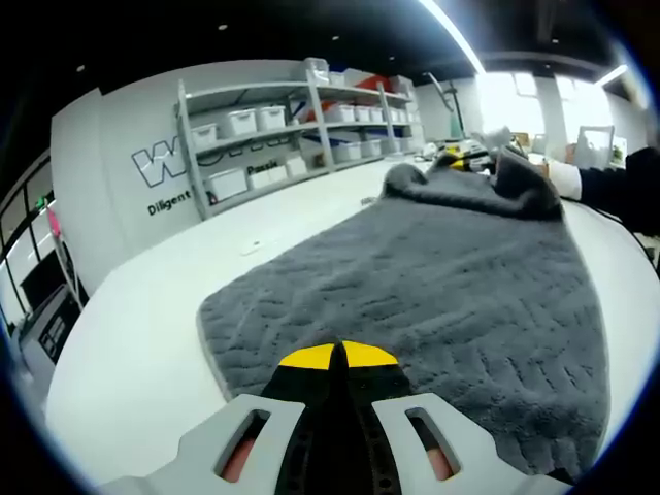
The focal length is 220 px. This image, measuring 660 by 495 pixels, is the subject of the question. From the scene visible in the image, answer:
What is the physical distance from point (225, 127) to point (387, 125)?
2.600m

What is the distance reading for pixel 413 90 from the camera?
421.4cm

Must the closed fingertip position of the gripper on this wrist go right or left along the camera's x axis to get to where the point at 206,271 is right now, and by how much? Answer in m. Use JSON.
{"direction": "left", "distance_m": 0.195}

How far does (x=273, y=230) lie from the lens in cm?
40.5

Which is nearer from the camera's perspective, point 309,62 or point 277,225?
point 277,225

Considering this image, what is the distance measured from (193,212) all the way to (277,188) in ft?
3.384

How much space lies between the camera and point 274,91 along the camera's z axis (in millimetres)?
2016

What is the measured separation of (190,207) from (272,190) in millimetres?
990

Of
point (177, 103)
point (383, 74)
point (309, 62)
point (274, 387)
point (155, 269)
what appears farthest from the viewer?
point (383, 74)

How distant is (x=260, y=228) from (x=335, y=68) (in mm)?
4185

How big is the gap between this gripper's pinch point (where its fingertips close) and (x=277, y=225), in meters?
0.342

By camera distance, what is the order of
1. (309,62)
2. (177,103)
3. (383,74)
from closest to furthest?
(177,103) < (309,62) < (383,74)

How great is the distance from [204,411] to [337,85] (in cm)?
323.5

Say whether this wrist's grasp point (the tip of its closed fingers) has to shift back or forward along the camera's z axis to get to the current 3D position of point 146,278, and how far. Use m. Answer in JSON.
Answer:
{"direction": "forward", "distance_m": 0.210}

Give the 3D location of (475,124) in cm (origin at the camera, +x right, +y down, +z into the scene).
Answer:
(349.3, -303.1, 392.9)

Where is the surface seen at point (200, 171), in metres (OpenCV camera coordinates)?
(-1.510, -0.852, 2.037)

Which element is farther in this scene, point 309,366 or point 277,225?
point 277,225

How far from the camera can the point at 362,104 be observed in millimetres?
3533

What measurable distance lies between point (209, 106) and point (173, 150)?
625 mm

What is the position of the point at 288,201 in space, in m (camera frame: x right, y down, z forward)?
(-0.141, -0.140, 0.653)

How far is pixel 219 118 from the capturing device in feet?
6.567

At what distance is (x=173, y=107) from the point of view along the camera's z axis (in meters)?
1.608

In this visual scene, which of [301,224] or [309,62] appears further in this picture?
[309,62]

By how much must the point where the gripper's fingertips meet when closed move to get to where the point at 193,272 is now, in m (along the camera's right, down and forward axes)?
(-0.229, -0.008, 0.181)

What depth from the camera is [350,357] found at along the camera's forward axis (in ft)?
0.299

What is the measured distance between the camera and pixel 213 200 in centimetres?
196.1

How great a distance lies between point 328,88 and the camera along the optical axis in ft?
7.607
